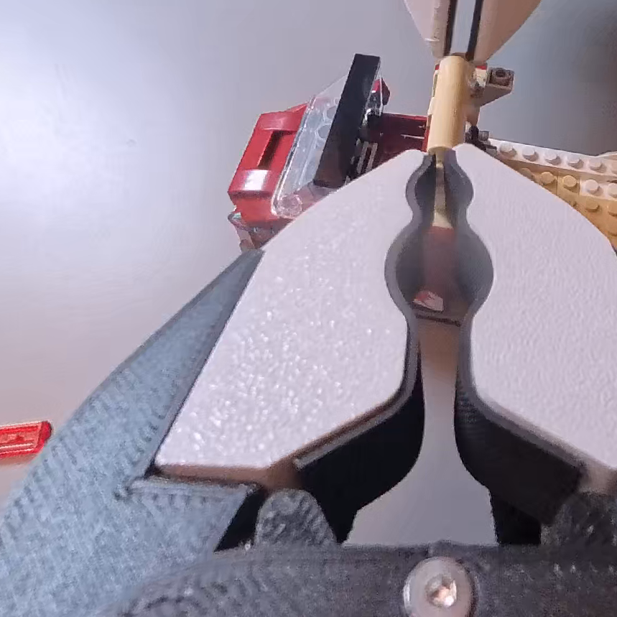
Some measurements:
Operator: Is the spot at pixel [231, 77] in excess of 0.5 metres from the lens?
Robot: No.
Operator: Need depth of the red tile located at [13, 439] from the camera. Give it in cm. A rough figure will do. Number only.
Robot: 20
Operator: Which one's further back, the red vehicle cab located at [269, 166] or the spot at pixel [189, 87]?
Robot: spot at pixel [189, 87]
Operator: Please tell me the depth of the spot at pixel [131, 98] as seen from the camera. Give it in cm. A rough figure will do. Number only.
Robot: 25
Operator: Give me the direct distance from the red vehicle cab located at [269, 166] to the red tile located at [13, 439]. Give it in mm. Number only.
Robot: 106
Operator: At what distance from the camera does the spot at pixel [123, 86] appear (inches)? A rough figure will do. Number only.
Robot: 10
